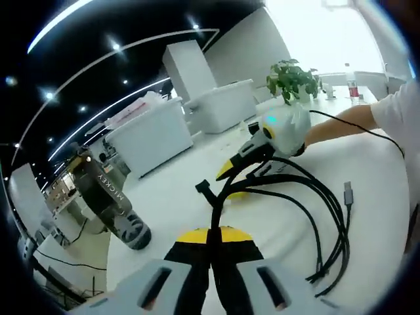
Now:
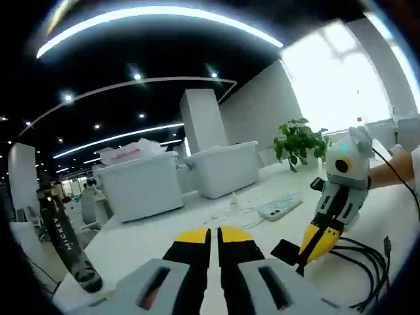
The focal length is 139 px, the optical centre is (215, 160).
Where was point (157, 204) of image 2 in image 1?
[171, 148]
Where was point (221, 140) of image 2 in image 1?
[211, 84]
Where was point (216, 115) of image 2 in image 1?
[203, 63]
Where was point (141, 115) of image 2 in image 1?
[125, 82]
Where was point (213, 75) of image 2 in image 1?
[194, 26]
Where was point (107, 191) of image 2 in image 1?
[121, 152]
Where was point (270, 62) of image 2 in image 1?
[253, 8]
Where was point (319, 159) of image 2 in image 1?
[311, 94]
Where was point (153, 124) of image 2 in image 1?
[138, 86]
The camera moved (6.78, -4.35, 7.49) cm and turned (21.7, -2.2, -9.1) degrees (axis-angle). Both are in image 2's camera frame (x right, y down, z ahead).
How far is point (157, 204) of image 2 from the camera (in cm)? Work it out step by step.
Same point in image 1: (171, 148)
Lens distortion: too large to triangulate
Depth ≈ 60.4 cm
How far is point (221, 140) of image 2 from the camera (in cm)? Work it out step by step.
Same point in image 1: (211, 84)
Lens distortion: too large to triangulate
Depth ≈ 315.4 cm
